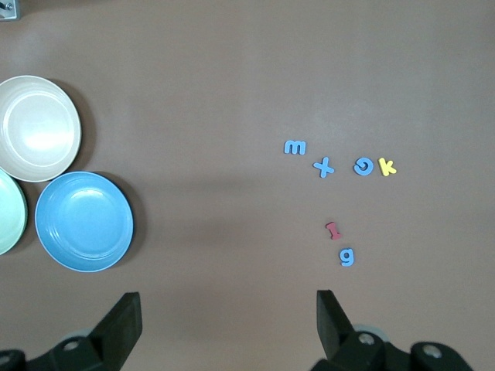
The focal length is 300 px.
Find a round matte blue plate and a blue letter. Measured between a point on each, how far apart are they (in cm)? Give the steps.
Round matte blue plate: pixel (83, 216), depth ~ 59.1 cm
Blue letter: pixel (296, 147), depth ~ 54.4 cm
Difference across the image ~ 43.7 cm
Depth difference = 59.1 - 54.4 = 4.7 cm
Straight-line distance = sqrt(difference across the image**2 + depth difference**2) = sqrt(43.7**2 + 4.7**2) = 44.0 cm
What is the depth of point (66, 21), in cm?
55.7
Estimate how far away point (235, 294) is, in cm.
58.8
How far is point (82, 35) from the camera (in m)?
0.557
